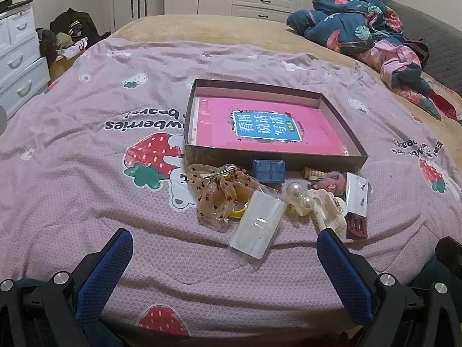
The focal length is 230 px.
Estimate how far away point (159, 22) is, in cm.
112.5
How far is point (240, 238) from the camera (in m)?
0.238
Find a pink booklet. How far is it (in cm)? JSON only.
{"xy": [260, 127], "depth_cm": 40.5}
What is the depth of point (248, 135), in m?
0.386
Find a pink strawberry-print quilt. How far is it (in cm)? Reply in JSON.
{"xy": [77, 171], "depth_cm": 28.3}
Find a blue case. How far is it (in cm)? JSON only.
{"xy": [268, 170], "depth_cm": 29.5}
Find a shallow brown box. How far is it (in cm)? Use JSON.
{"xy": [199, 152], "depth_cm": 30.3}
